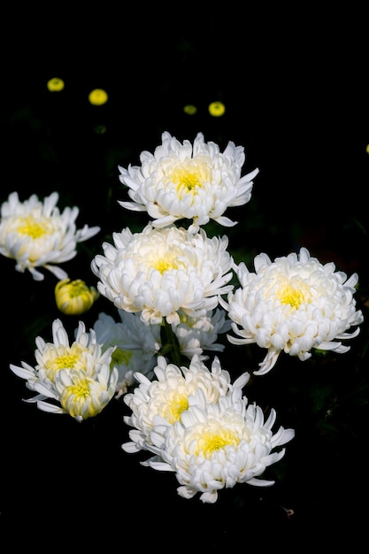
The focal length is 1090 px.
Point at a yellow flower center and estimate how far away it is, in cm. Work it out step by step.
Location: (215, 441)
Opposite edges: (196, 449), (236, 434)
Span in pixels = √((236 - 196)² + (449 - 434)²) = 43 px
Real span ≈ 1.8 cm
Distance = focal length × real span / span in pixels = 1090 × 1.8 / 43 = 45.6 cm
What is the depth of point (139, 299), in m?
0.465
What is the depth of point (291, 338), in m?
0.472
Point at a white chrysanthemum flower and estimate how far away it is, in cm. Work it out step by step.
Location: (219, 446)
Opposite edges: (142, 464), (293, 432)
Span in pixels = √((293 - 142)² + (464 - 432)²) = 154 px
Real span ≈ 6.4 cm
Distance = focal length × real span / span in pixels = 1090 × 6.4 / 154 = 45.3 cm
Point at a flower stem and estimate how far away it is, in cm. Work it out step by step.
Location: (170, 344)
Opposite edges: (164, 319), (178, 366)
Span in pixels = √((178 - 164)² + (366 - 319)²) = 49 px
Real span ≈ 2.3 cm
Distance = focal length × real span / span in pixels = 1090 × 2.3 / 49 = 51.2 cm
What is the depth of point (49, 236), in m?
0.659
